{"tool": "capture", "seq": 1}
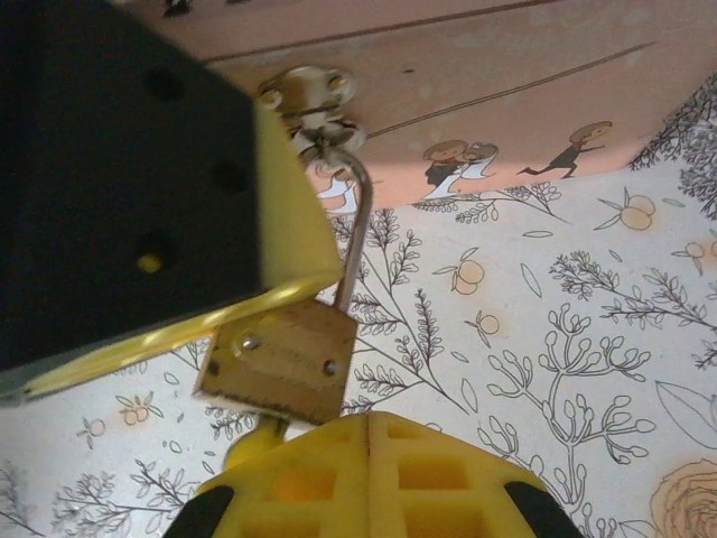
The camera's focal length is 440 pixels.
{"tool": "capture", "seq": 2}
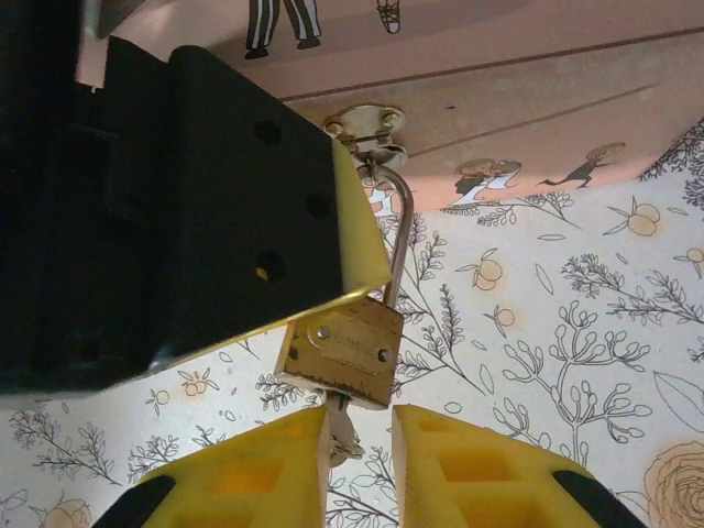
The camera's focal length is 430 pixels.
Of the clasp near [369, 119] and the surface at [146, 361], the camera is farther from the clasp near [369, 119].
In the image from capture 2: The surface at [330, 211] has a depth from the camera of 3.5 inches.
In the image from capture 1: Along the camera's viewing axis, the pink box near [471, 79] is 4.3 inches out.
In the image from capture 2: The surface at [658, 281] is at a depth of 6.7 inches.
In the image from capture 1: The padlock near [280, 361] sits 3.4 inches from the camera.
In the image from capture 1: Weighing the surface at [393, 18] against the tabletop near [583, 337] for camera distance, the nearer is the surface at [393, 18].
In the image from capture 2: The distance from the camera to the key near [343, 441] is 3.9 inches.
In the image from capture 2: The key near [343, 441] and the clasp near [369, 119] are 3.3 inches apart.
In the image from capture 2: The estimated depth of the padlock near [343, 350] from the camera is 4.1 inches.
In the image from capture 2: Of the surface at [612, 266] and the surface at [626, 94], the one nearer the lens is the surface at [626, 94].
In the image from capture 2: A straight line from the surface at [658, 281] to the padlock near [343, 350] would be 5.6 inches long.
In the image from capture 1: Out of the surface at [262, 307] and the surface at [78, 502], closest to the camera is the surface at [262, 307].
